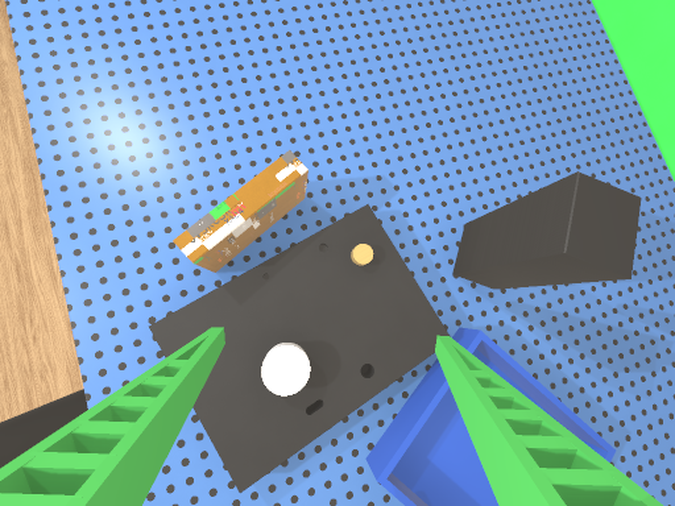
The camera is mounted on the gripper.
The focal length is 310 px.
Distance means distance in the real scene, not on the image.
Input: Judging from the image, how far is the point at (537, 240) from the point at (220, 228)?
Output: About 21 cm.
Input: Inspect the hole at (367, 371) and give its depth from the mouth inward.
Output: About 2 cm.
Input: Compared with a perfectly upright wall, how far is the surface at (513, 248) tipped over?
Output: About 0 deg.
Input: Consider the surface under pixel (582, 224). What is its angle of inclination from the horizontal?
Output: About 0 deg.
